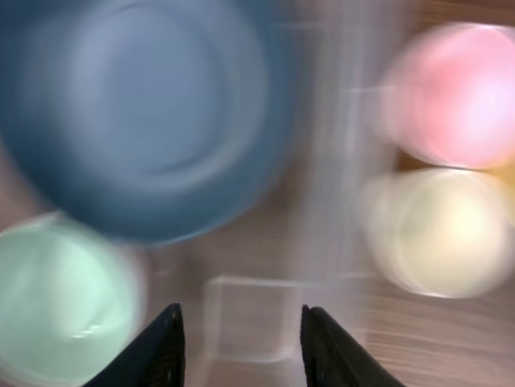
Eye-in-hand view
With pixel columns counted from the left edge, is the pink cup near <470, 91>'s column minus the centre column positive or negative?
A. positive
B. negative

A

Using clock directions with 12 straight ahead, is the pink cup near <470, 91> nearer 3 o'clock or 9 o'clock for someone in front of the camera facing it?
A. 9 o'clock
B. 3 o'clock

A

